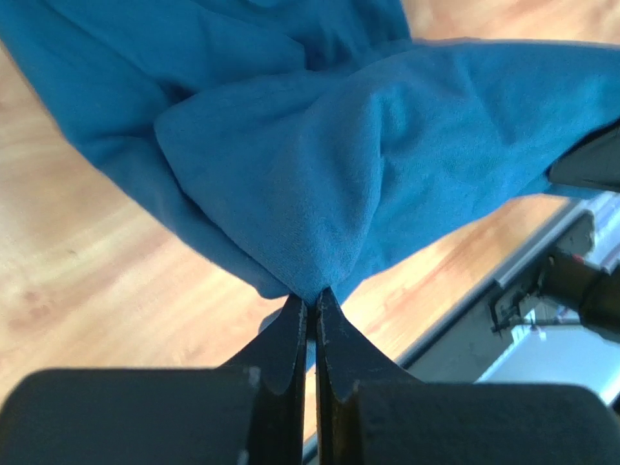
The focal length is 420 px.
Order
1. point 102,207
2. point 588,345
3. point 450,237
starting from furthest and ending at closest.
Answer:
point 588,345
point 450,237
point 102,207

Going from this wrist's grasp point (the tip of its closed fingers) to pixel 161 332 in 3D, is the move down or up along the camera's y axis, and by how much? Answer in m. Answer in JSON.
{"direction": "down", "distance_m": 0.051}

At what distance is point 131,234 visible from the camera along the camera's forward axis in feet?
0.870

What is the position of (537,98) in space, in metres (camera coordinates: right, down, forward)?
(0.090, -0.053, 0.164)

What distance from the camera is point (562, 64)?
166 mm

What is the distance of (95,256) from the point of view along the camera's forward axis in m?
0.258

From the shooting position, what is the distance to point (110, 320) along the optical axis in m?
0.276

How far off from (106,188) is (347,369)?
222 millimetres

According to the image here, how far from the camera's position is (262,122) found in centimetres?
22.2

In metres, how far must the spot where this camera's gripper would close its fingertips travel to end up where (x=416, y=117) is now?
0.074

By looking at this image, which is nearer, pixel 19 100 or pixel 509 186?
pixel 509 186

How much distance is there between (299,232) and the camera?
13.7 cm

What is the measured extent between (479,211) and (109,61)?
0.670 ft

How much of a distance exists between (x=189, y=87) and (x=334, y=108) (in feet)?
0.398

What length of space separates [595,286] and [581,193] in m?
0.318

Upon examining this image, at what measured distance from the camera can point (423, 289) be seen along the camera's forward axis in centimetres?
43.4

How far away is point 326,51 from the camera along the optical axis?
27.8cm

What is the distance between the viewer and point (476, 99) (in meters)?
0.162

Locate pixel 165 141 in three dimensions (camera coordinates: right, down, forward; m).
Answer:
(-0.073, -0.046, 0.214)

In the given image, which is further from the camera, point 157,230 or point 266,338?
point 157,230

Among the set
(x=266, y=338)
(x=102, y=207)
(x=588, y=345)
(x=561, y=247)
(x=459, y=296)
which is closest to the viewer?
(x=266, y=338)

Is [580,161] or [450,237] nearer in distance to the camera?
[580,161]

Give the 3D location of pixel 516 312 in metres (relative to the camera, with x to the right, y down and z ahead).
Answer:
(0.262, 0.101, 0.526)

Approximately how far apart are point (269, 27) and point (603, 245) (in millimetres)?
590

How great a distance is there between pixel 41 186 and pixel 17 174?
0.012 m

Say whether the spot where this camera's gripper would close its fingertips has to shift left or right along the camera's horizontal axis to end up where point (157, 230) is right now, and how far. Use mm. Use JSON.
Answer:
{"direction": "left", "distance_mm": 100}

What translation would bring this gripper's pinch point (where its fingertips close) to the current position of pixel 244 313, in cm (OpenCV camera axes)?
(-5.2, 4.3, 17.9)
